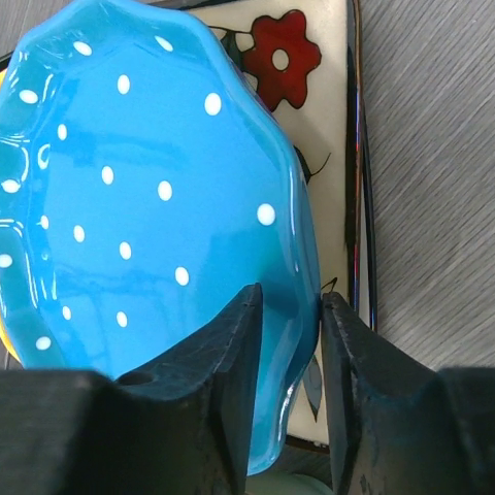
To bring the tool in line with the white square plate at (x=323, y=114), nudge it right.
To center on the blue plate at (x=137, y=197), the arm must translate left.
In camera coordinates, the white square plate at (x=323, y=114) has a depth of 18.3 centimetres.
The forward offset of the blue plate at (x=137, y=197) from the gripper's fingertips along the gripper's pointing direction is 5.0 centimetres.
